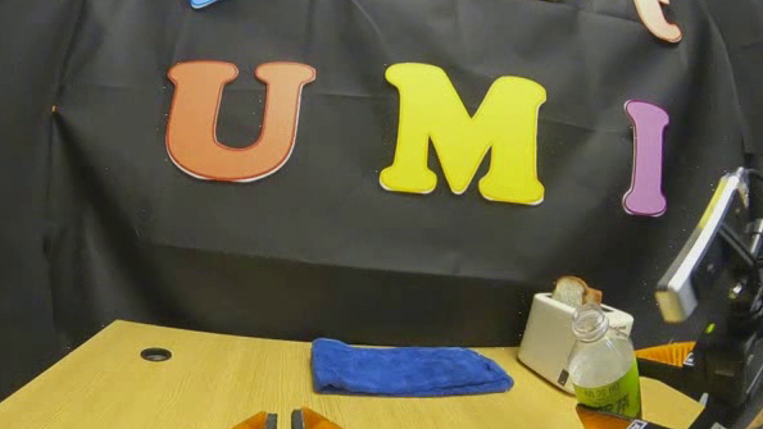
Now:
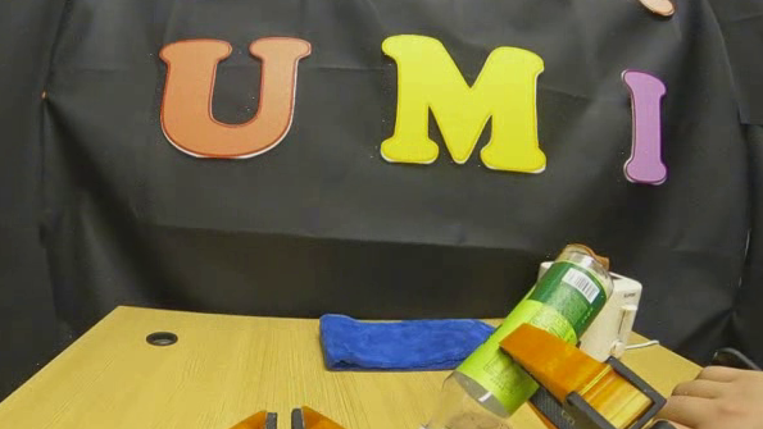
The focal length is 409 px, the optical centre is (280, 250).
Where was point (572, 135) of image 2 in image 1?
[572, 166]
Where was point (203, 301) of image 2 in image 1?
[199, 320]
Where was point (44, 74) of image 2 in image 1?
[54, 89]
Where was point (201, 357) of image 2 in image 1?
[194, 374]
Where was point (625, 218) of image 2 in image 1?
[621, 251]
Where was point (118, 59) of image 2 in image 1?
[127, 77]
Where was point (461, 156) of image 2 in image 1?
[458, 187]
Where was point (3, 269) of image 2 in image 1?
[4, 278]
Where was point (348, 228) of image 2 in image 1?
[343, 254]
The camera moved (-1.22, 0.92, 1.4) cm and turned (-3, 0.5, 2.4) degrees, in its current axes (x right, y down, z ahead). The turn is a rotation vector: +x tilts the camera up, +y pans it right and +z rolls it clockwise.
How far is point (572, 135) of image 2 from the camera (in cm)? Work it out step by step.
Match in image 1: (572, 166)
Lens distortion: too large to triangulate
Estimated depth ~ 62.1 cm
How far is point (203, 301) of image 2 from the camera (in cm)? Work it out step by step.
Match in image 1: (199, 320)
Lens distortion: too large to triangulate
Estimated depth ~ 77.7 cm
